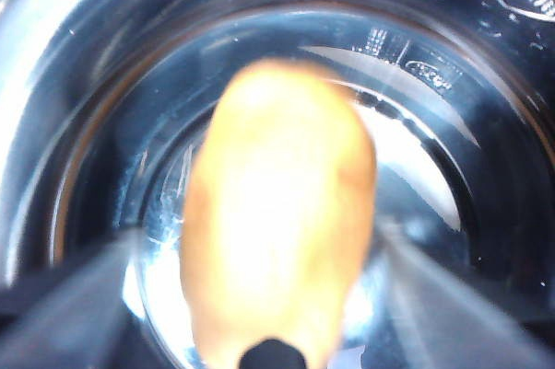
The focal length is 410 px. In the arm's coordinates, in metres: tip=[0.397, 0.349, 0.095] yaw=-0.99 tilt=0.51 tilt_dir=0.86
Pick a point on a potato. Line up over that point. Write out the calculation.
Potato: pixel (278, 237)
Going straight down, the gripper lands at: (267, 232)
Offset right in the image ≈ 0.010 m
Offset up in the image ≈ 0.002 m
Image right, in the arm's axes = (cos(yaw), sin(yaw)) = (cos(-0.99), sin(-0.99)) = (0.549, -0.836)
Image up, in the arm's axes = (-sin(yaw), cos(yaw)) = (0.836, 0.549)
Move = offset right × image right + offset up × image up = 0.010 × (0.549, -0.836) + 0.002 × (0.836, 0.549) = (0.007, -0.007) m
New position = tip + move = (0.397, 0.349) + (0.007, -0.007) = (0.404, 0.342) m
Distance to move = √(0.007² + (-0.007)²) = 0.010 m
Lined up before moving (within 0.02 m)? 0.010 < 0.02, so yes
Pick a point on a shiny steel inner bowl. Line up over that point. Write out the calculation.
Shiny steel inner bowl: pixel (49, 117)
Going straight down, the gripper lands at: (267, 232)
Offset right in the image ≈ -0.069 m
Offset up in the image ≈ 0.037 m
Image right, in the arm's axes = (cos(yaw), sin(yaw)) = (cos(-0.99), sin(-0.99)) = (0.549, -0.836)
Image up, in the arm's axes = (-sin(yaw), cos(yaw)) = (0.836, 0.549)
Move = offset right × image right + offset up × image up = -0.069 × (0.549, -0.836) + 0.037 × (0.836, 0.549) = (-0.007, 0.078) m
New position = tip + move = (0.397, 0.349) + (-0.007, 0.078) = (0.390, 0.427) m
Distance to move = √((-0.007)² + 0.078²) = 0.078 m
Lined up before moving (within 0.02 m)? 0.078 ≥ 0.02, so no
